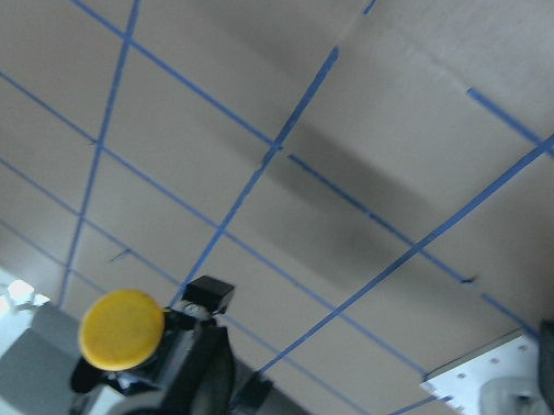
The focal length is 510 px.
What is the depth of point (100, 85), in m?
0.738
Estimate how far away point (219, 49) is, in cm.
62.2
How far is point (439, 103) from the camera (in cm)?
55.6
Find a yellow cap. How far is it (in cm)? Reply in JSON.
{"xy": [120, 333], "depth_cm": 34.9}
